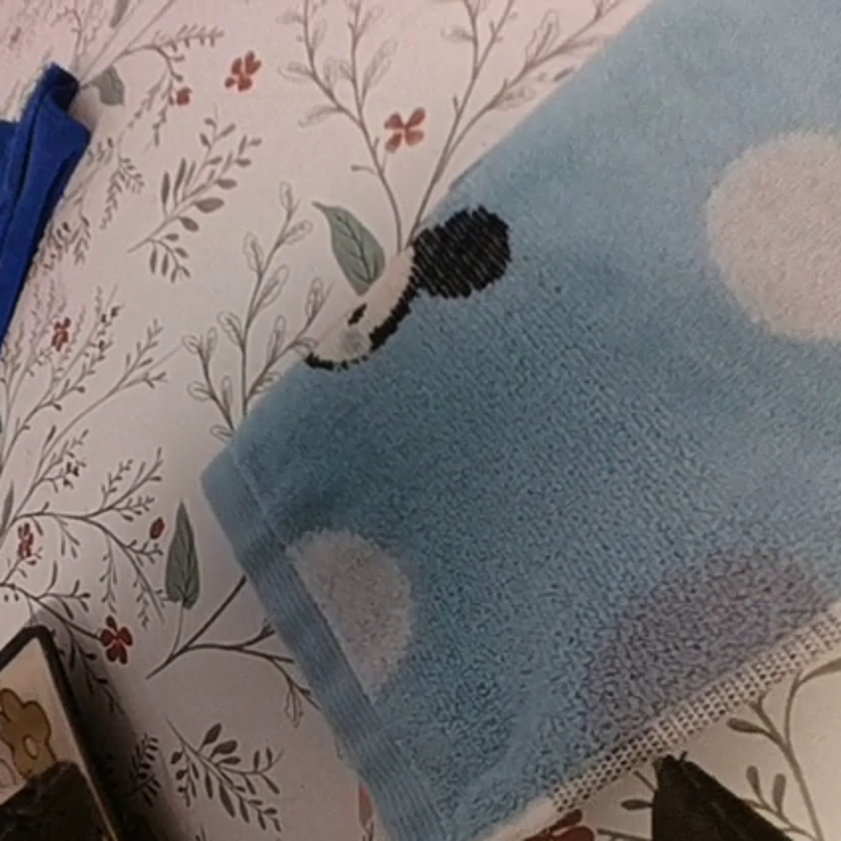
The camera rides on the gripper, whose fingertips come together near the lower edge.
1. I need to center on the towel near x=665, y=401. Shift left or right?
For the towel near x=665, y=401, it's right.
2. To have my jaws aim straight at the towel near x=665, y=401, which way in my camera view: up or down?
Up, in the camera frame.
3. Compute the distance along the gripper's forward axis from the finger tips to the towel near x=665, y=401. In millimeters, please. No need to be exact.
54 mm or so.
